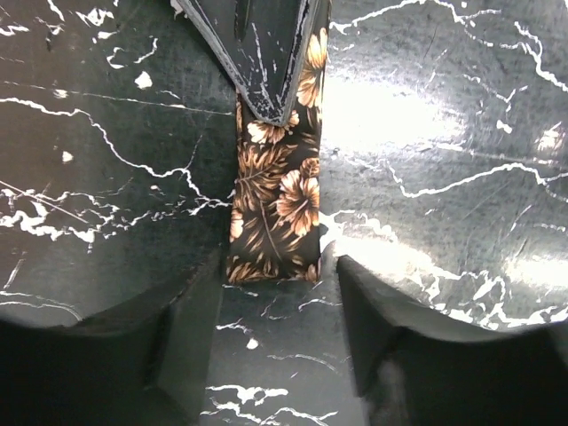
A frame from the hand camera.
How far apart are point (264, 327) and point (26, 317) in real space, point to point?
a) 39 cm b) 12 cm c) 22 cm d) 7 cm
b
Which of these two is further from the camera: point (406, 397), point (197, 199)?
a) point (197, 199) b) point (406, 397)
a
Say which is more distant from the camera: point (264, 327) or point (149, 42).
a) point (149, 42) b) point (264, 327)
b
How far off is point (26, 317) from whoever took this picture?
a) 28 cm b) 10 cm c) 17 cm
c
How far is point (300, 183) from me, looking through this camera?
a) 7 cm b) 10 cm c) 15 cm
c
How much distance lies between point (149, 42) and point (300, 183), point to point?
a) 9 cm b) 4 cm c) 2 cm d) 18 cm
a
